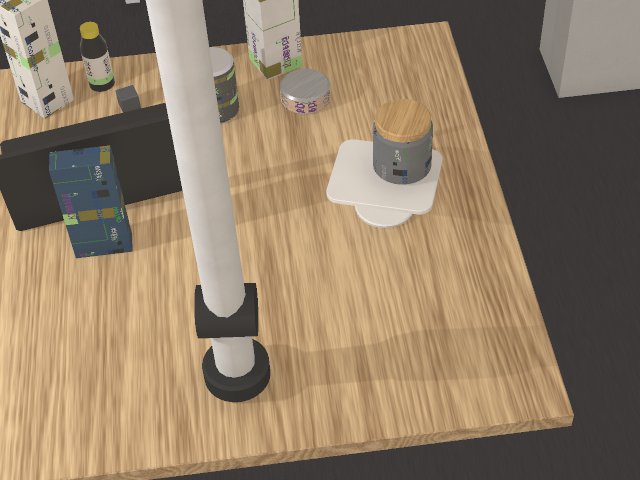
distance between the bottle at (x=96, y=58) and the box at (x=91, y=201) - 0.4 m
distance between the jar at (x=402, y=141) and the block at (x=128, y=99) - 0.5 m
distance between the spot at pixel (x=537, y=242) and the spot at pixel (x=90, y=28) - 1.2 m
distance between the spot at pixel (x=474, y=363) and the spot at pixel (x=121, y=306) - 0.5 m
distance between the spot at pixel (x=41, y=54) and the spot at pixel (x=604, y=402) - 1.3 m
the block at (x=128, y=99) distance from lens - 1.9 m
